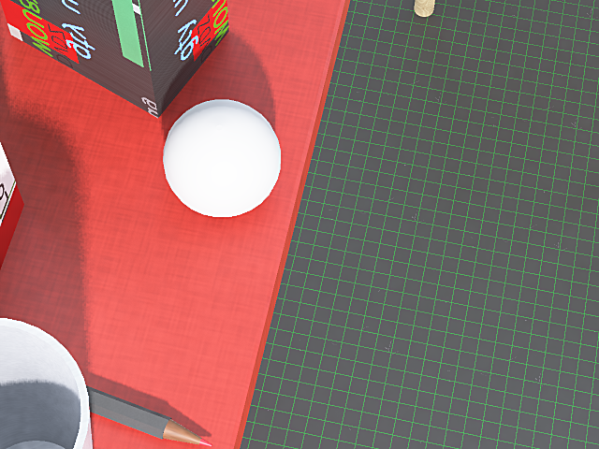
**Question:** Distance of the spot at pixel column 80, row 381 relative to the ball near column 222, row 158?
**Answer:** 0.15 m.

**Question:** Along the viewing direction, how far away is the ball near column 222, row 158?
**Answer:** 0.59 m.

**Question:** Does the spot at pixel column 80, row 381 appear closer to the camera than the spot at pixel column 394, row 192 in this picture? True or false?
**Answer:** True.

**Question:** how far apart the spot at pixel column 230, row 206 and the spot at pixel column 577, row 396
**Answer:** 1.06 m.

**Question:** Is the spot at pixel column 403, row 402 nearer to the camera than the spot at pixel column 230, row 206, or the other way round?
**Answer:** The spot at pixel column 230, row 206.

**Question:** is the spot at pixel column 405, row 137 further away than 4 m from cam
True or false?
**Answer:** False.

